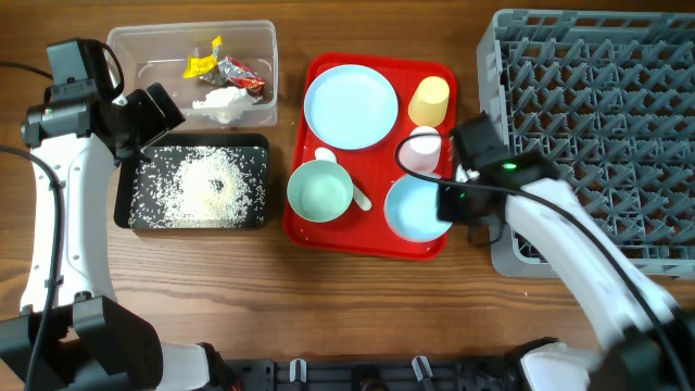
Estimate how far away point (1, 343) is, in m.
0.388
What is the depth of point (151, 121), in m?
0.684
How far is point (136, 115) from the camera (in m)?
0.664
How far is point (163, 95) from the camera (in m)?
0.707
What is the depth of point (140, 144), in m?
0.686
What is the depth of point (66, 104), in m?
0.506
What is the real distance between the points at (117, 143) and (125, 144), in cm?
3.9
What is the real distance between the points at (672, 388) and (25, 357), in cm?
54.7
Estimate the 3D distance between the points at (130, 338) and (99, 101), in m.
0.258
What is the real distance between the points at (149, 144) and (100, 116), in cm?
18.4
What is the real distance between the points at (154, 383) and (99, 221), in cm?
16.1
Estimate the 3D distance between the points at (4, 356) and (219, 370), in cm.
34.3
